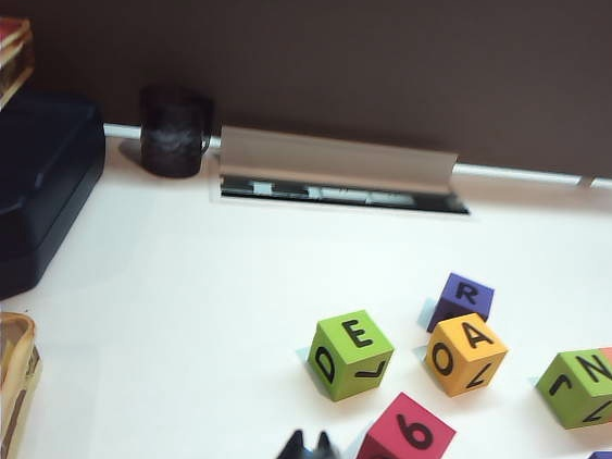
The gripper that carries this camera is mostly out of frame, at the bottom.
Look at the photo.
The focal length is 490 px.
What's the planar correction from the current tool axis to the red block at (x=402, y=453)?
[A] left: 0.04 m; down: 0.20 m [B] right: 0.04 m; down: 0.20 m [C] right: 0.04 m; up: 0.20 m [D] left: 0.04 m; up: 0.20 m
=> B
